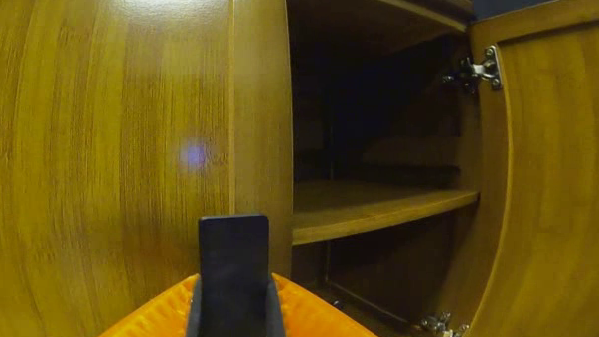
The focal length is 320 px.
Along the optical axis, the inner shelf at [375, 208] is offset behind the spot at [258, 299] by seven inches.
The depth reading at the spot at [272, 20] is six inches.
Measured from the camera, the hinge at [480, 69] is twelve inches away.
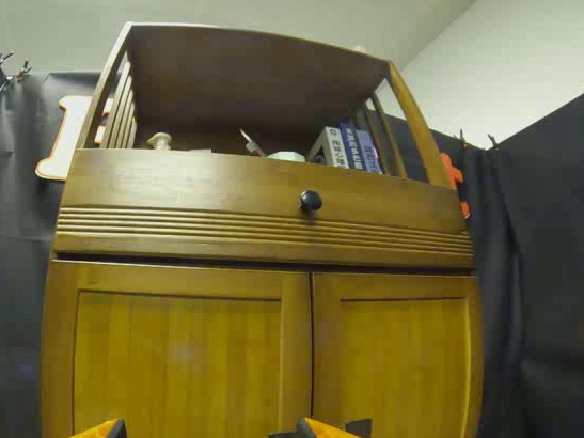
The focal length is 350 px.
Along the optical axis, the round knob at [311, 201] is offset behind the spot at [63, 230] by four inches.
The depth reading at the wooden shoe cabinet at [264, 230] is fourteen inches.
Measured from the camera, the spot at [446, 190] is twenty inches away.
